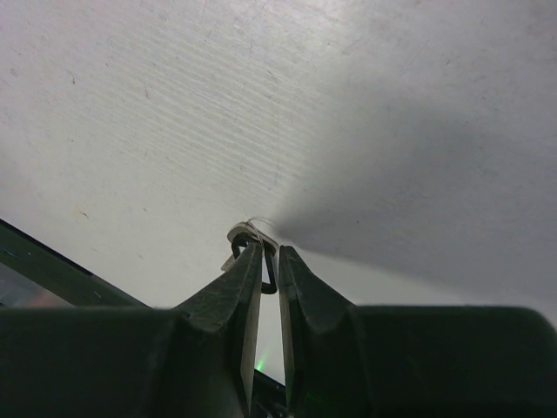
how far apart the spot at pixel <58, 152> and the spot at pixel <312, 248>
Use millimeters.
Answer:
Just about 148 mm.
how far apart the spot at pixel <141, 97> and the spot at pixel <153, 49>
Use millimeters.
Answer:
Just about 23 mm.
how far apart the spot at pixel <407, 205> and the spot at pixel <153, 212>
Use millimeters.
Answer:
Just about 133 mm.
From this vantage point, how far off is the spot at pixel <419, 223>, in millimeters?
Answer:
I'd estimate 117 mm.
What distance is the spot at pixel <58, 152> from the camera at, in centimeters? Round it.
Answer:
It's about 19 cm away.
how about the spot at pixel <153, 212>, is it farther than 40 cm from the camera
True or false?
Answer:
false
